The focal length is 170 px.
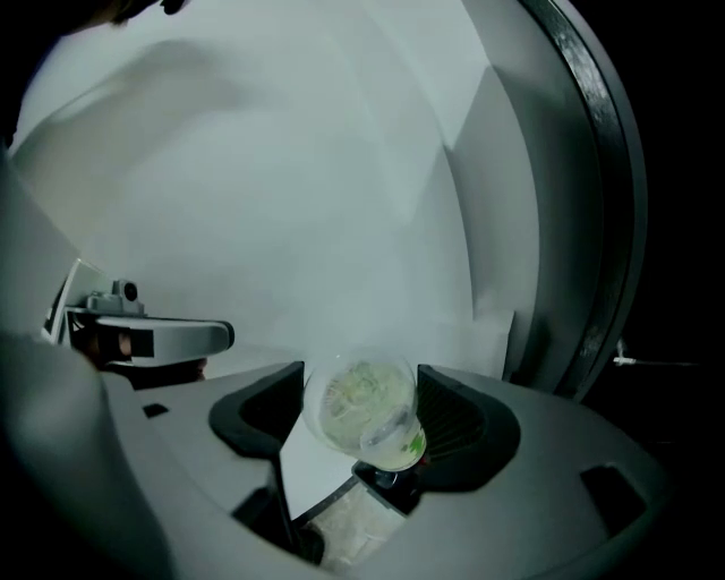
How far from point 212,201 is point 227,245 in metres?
0.067

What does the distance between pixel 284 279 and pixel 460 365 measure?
1.934 feet

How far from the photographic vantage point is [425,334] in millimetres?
542

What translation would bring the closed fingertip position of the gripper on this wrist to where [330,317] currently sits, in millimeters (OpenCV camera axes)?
(-52, 11, 211)

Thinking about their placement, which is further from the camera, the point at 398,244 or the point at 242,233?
the point at 398,244

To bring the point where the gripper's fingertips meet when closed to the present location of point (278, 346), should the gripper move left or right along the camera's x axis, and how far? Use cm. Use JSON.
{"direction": "left", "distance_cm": 12.8}

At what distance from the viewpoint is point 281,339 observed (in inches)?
10.13

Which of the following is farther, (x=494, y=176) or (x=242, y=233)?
(x=494, y=176)

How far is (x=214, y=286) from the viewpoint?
190mm

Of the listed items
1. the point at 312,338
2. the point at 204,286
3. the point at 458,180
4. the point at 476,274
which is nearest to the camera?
the point at 204,286

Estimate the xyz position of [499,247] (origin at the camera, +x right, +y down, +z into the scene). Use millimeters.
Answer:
(357, -94, 368)

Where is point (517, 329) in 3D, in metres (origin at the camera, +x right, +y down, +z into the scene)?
(0.474, 0.138, 0.404)

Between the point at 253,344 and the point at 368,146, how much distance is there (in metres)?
0.489

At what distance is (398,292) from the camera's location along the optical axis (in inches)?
17.40

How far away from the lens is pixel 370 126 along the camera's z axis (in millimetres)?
360

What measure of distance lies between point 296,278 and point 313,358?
0.493ft

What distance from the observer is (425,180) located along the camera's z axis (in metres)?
0.363

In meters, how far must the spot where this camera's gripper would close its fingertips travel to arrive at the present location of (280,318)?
0.194

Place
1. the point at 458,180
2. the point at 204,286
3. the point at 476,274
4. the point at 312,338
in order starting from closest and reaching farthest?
the point at 204,286
the point at 312,338
the point at 458,180
the point at 476,274

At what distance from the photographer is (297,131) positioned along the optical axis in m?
0.245

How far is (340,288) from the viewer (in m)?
0.330

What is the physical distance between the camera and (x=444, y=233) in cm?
39.2

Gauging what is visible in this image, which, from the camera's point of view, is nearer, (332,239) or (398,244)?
(332,239)

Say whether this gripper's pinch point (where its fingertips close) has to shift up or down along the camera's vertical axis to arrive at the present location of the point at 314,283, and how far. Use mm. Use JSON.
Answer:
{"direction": "up", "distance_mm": 53}

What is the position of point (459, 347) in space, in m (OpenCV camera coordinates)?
(0.311, 0.201, 0.480)

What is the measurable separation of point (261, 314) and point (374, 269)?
249 mm

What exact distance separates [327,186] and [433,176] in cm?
24.6
